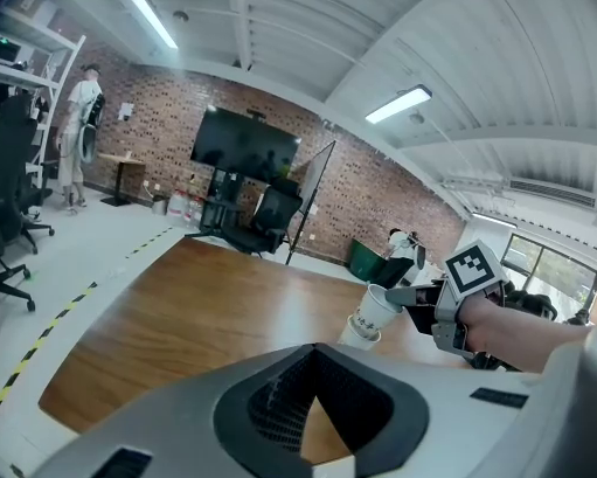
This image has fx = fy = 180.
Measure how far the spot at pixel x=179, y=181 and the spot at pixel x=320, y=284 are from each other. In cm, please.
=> ~268.6 cm
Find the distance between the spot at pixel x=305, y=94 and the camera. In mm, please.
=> ~2596 mm
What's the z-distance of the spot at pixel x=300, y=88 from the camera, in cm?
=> ~255.3 cm
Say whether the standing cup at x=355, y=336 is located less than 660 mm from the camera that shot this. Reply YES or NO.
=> YES
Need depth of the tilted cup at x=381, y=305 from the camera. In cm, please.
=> ~24.7 cm
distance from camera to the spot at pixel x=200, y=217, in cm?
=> ~253.8 cm
